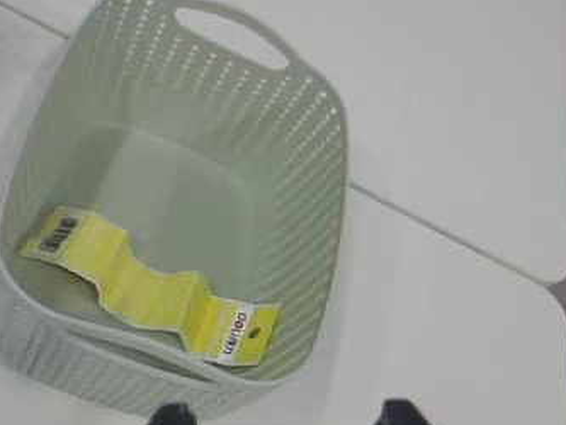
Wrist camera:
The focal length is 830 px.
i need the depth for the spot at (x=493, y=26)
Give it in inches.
About 29.7 inches
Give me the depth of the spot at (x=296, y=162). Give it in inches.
About 19.4 inches
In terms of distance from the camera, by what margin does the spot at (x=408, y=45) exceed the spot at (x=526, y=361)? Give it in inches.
About 5.3 inches
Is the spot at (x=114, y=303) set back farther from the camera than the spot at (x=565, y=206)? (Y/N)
N
